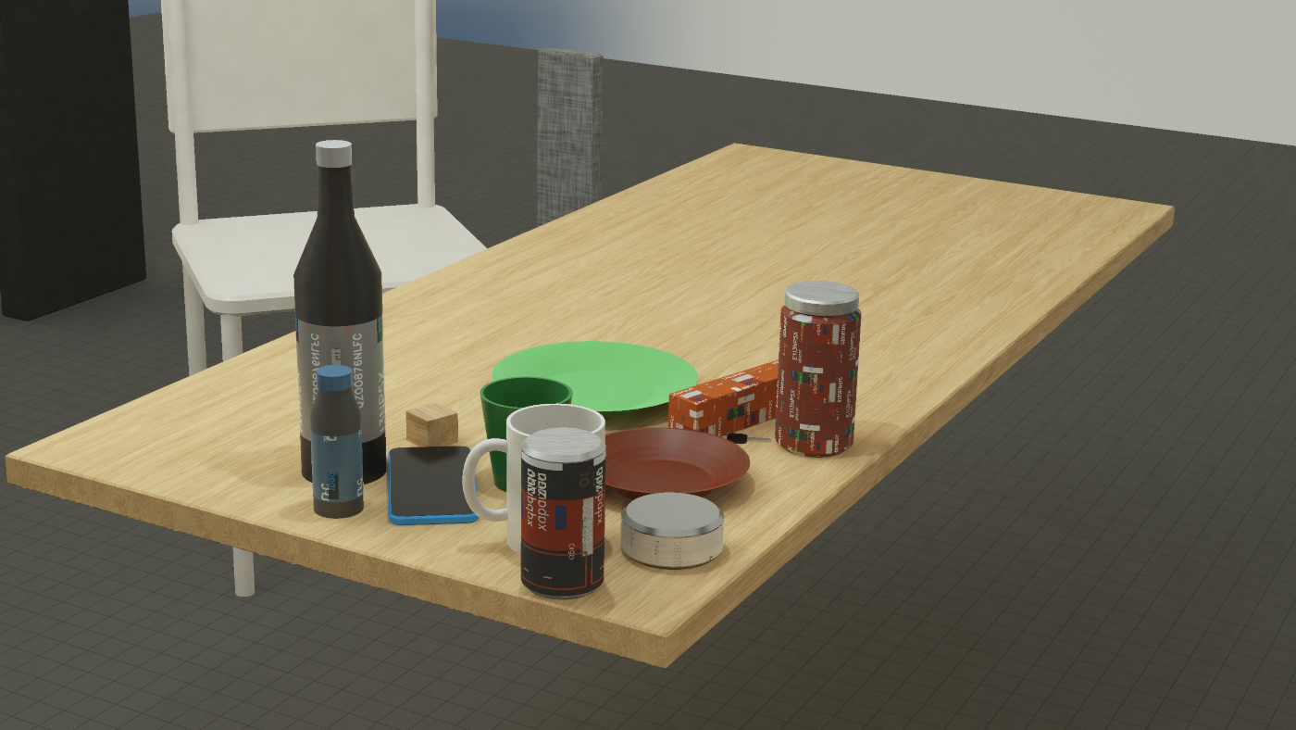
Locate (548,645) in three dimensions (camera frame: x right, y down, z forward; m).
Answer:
(-0.139, 0.392, 2.738)

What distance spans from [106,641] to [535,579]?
4.525 ft

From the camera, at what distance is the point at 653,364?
2.017 m

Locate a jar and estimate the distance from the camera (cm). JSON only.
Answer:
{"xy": [817, 369], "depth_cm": 178.8}

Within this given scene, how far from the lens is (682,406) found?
1.845 metres

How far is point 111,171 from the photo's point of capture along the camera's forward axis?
4146 millimetres

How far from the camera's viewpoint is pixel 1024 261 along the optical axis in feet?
8.035

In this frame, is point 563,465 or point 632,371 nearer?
point 563,465

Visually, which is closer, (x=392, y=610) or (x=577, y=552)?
(x=577, y=552)

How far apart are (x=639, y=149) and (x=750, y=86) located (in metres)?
0.998

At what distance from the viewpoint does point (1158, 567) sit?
9.918 ft

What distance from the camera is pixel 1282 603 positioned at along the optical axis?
2.914 metres

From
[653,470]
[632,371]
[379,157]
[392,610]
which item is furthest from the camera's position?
[379,157]

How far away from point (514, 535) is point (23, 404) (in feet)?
7.270

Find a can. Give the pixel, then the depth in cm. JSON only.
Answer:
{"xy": [563, 512], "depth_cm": 150.4}

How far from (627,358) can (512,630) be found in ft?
2.802

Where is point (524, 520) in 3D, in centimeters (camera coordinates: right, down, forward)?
(-9.6, 12.1, 152.6)

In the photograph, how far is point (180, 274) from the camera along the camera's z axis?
14.251ft

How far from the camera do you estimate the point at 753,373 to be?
1912mm
